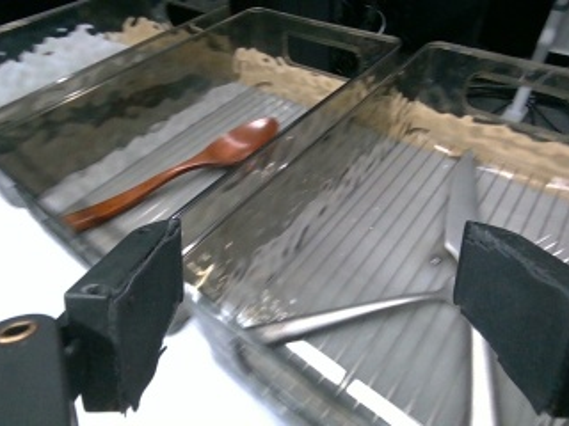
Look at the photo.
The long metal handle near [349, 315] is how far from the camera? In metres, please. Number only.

0.215

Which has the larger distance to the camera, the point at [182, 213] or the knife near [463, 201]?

knife near [463, 201]

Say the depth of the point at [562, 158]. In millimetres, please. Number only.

278

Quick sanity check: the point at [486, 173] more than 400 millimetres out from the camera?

no

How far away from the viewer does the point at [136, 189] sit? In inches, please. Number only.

11.4

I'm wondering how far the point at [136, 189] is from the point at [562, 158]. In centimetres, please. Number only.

31.2

